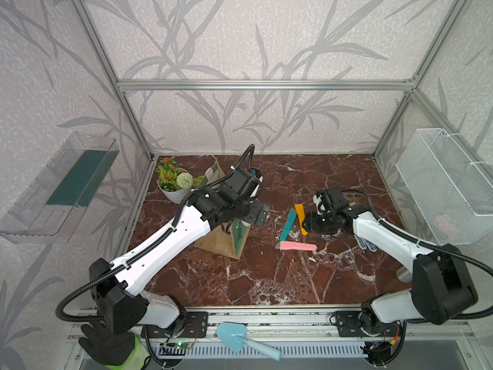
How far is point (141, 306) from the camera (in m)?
0.438
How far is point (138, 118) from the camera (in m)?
1.093
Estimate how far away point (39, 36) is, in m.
0.639
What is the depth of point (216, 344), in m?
0.717
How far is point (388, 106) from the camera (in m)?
1.066
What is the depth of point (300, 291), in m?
0.819
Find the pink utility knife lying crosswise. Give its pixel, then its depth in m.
(280, 244), 0.912 m
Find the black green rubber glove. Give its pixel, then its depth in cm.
(139, 357), 69.6 cm
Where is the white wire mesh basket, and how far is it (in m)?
(457, 199), 0.644 m
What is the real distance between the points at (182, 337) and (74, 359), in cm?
30.9
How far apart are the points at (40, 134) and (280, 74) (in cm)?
80.4
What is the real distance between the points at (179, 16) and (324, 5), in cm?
48.1
